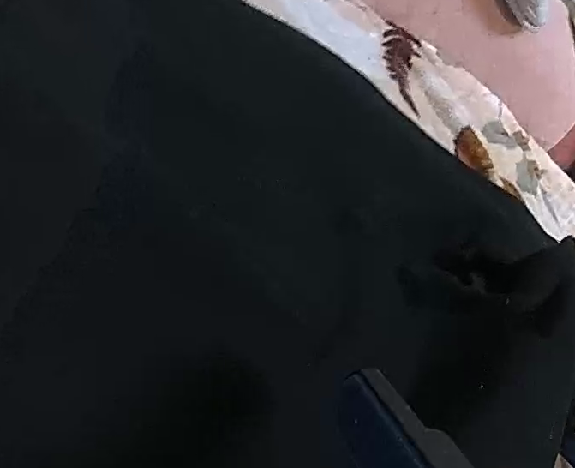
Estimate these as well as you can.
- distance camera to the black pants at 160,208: 16 cm
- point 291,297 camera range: 17 cm
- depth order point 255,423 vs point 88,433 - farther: point 255,423
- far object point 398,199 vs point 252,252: point 398,199
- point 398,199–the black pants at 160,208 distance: 13 cm
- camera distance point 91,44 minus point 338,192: -5 cm
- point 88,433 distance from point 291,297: 8 cm
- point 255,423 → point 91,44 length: 14 cm
